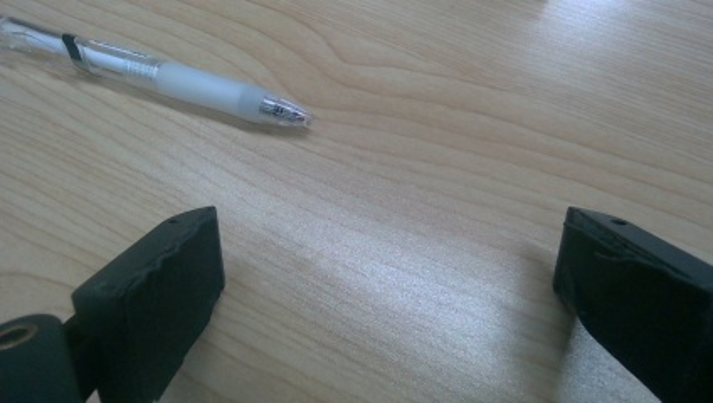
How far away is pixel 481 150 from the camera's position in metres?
0.120

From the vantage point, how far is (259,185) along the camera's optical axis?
0.114 m

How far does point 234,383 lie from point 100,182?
0.251 ft

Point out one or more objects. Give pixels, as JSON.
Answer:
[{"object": "clear pen", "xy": [158, 76]}]

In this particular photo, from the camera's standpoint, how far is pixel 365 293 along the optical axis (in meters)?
0.100

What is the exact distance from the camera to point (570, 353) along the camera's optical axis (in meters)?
0.094

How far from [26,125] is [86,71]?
2.7 cm

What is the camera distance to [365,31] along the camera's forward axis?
0.146 meters

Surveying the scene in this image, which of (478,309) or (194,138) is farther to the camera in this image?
(194,138)

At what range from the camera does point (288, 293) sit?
99 millimetres

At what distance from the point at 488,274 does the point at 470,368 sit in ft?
0.083

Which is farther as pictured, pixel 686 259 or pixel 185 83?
pixel 185 83

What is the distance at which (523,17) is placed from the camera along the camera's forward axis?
0.149 m

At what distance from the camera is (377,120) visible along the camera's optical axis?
126 mm

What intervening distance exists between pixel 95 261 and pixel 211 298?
0.045m

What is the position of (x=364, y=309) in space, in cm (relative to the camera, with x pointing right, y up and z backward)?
(0.2, -2.9, -9.8)

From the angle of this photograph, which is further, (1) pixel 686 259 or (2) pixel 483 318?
(2) pixel 483 318

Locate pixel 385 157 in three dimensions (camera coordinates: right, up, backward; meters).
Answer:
(0.010, 0.014, -0.119)
